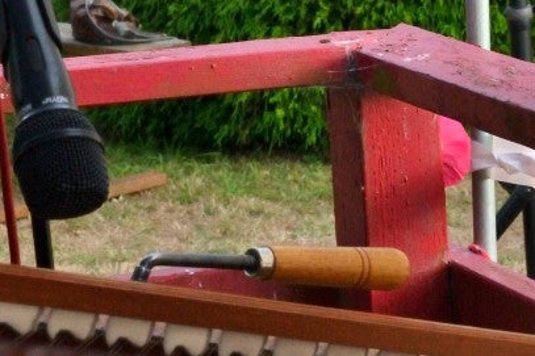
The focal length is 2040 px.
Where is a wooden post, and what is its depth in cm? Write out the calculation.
Position in the image: (392, 193)
Opposite edges: (360, 88), (423, 317)
Size in the image = sqrt((423 - 360)^2 + (317 - 88)^2) = 238 px
Physical size ≈ 25.7 cm
Depth = focal length * physical size / size in the image = 2040 * 25.7 / 238 = 220.3 cm
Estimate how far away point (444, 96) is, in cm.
202.8
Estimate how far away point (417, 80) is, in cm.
207.1
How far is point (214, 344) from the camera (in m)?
1.509
